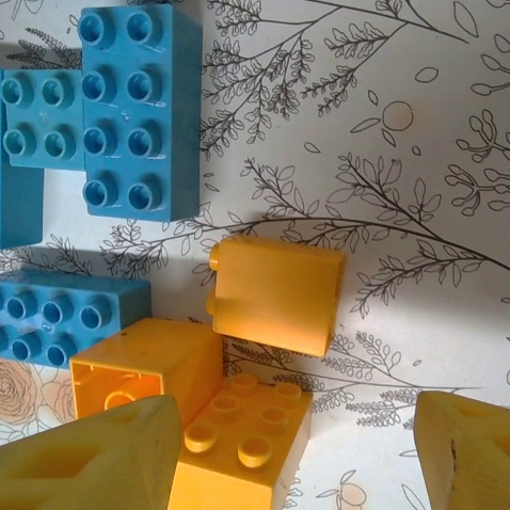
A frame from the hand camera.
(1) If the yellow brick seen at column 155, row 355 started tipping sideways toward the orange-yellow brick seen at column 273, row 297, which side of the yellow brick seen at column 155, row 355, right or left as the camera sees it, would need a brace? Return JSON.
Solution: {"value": "right"}
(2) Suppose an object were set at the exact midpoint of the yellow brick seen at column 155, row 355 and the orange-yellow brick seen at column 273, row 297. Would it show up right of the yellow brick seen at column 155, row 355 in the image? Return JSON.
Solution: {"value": "yes"}
